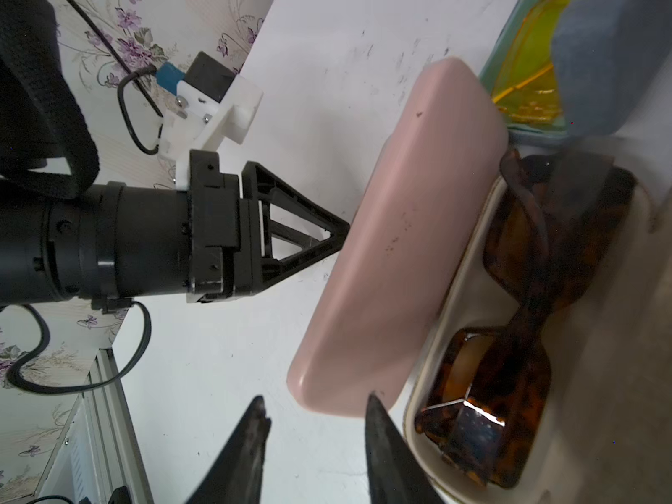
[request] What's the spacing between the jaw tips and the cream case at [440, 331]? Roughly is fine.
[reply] 4 in
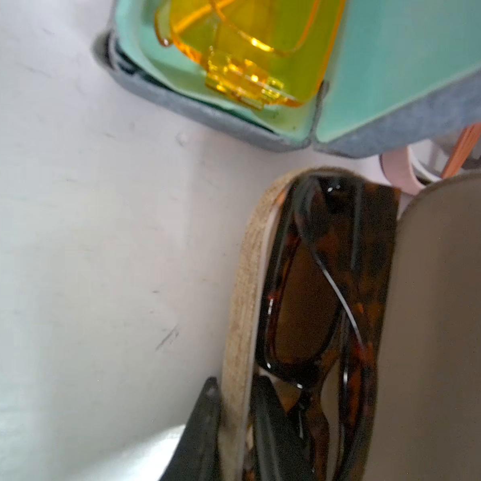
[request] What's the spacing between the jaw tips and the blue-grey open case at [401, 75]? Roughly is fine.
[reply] 4 in
